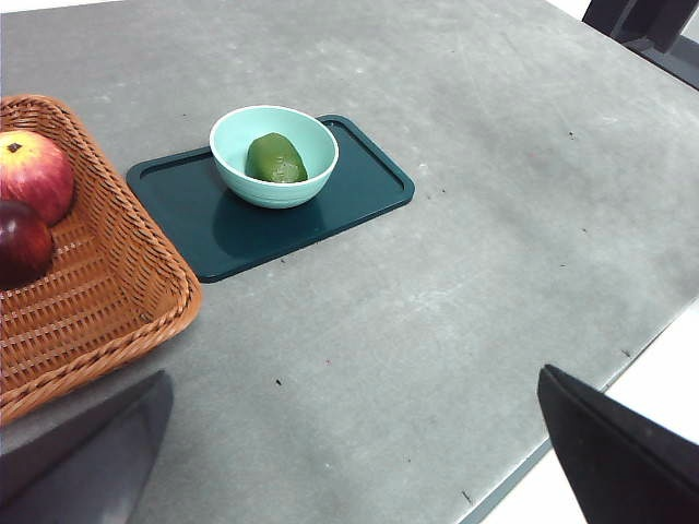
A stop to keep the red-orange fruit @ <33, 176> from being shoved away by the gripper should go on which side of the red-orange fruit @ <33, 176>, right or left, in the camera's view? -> left
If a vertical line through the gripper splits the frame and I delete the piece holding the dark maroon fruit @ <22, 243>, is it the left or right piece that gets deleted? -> left
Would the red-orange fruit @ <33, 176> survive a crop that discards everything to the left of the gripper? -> no
